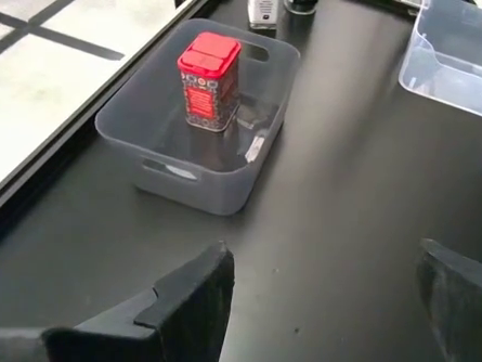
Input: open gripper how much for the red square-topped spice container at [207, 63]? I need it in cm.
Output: about 6.1 cm
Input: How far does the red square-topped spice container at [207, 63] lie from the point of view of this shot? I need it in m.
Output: about 0.349 m
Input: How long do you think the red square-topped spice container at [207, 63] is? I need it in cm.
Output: about 10.1 cm
